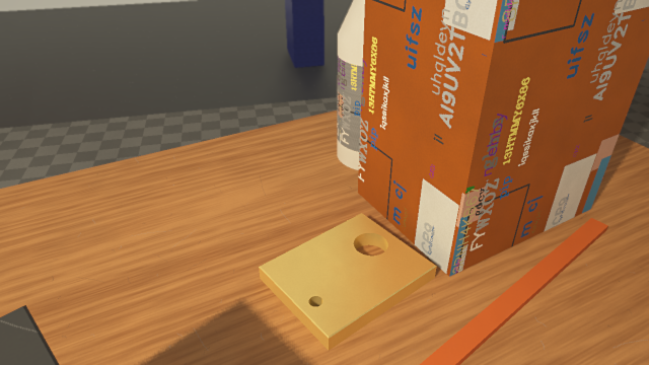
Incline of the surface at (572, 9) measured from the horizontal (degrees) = 90°
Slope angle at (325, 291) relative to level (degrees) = 0°
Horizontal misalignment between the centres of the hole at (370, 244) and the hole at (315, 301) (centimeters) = 5 cm
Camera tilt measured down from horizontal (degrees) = 34°
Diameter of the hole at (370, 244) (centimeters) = 2 cm
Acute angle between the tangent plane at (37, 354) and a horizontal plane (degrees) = 0°
